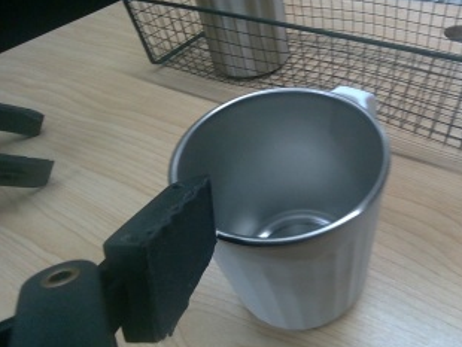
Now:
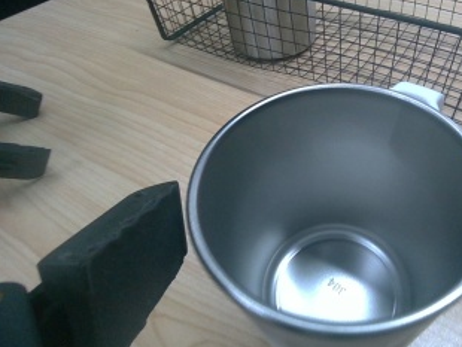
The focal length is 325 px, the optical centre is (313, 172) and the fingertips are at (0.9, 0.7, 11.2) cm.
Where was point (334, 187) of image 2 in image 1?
[291, 172]
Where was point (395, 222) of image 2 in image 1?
[344, 201]
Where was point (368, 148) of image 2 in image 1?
[314, 137]
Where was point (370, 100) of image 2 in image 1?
[310, 100]
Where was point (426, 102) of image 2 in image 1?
[356, 100]
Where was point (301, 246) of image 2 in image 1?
[273, 229]
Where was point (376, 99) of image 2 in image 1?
[315, 99]
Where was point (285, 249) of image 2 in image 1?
[259, 230]
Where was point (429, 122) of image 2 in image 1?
[353, 113]
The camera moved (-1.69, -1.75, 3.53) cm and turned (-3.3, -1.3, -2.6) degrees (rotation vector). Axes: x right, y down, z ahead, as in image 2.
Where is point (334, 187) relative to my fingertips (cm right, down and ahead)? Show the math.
Match in image 1: (291, 172)
Lens distortion: small
Without the rotation = (291, 172) rotated by (3.3, 1.3, 2.6) degrees = (299, 152)
Disparity in x = 299 − 334 = -35 px
Pixels from centre = 299 − 313 = -14 px
Depth = (focal length × move right − pixels from centre × move ahead) ÷ disparity = (325 × (-1.69) − (-14) × 3.53) ÷ (-35) = (-549.25 − (-49.42)) ÷ (-35) = -499.83 ÷ (-35) = 14.3 cm
Right of the camera = (x − centre x) × depth ÷ focal length = (334 − 313) × 14.3 ÷ 325 = 0.9 cm
Down from the camera = (y − centre y) × depth ÷ focal length = (187 − 172) × 14.3 ÷ 325 = 0.7 cm
Offset = (right, down, depth) − fingertips = (0.9, 0.7, 14.3) − (0.9, 0.7, 11.2) = (0.0, 0.0, 3.1) cm
Between the fingers? no
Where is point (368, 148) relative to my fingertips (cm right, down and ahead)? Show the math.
Match in image 1: (314, 137)
Lens distortion: small
Without the rotation = (314, 137) rotated by (3.3, 1.3, 2.6) degrees = (323, 118)
Disparity in x = 323 − 368 = -45 px
Pixels from centre = 323 − 313 = 10 px
Depth = (focal length × move right − pixels from centre × move ahead) ÷ disparity = (325 × (-1.69) − 10 × 3.53) ÷ (-45) = (-549.25 − 35.3) ÷ (-45) = -584.55 ÷ (-45) = 13.0 cm
Right of the camera = (x − centre x) × depth ÷ focal length = (368 − 313) × 13.0 ÷ 325 = 2.2 cm
Down from the camera = (y − centre y) × depth ÷ focal length = (148 − 172) × 13.0 ÷ 325 = -1.0 cm
Offset = (right, down, depth) − fingertips = (2.2, -1.0, 13.0) − (0.9, 0.7, 11.2) = (1.3, -1.7, 1.8) cm
Between the fingers? no
